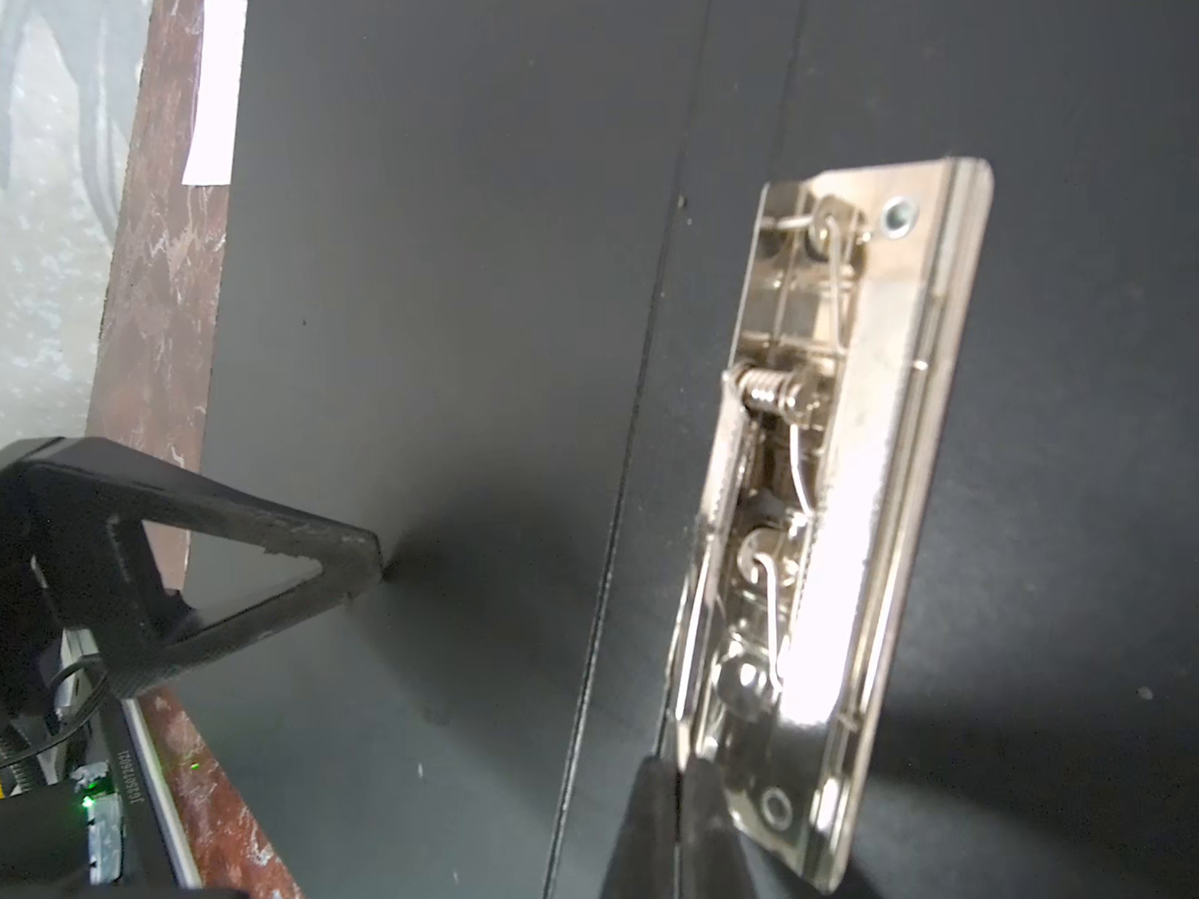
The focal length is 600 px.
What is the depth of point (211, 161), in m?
0.277
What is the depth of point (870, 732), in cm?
8.7
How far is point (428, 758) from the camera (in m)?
0.152
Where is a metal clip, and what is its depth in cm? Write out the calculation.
Location: (837, 378)
Endpoints: (704, 483), (917, 529)
Size in the image = √((917 - 704)² + (529 - 483)²) = 218 px
Real size ≈ 3.5 cm
Distance = focal length × real size / size in the image = 600 × 3.5 / 218 = 9.6 cm
